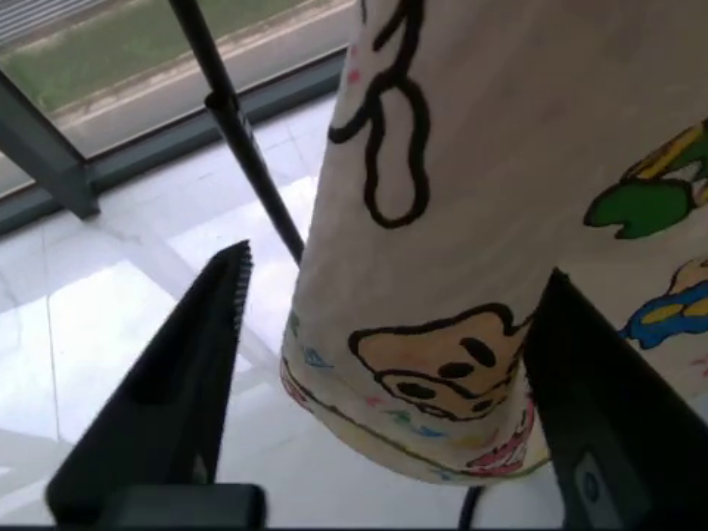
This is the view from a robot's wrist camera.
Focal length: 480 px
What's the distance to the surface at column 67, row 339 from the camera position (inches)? 36.2 inches or so.
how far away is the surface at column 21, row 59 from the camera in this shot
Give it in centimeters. 92.4 centimeters from the camera.
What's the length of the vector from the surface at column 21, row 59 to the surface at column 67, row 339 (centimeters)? 56.7 centimeters
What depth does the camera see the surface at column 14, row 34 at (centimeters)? It's about 89.8 centimeters away.
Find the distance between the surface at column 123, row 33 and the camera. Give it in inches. Its depth is about 38.1 inches.
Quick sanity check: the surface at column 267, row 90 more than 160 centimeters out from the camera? No
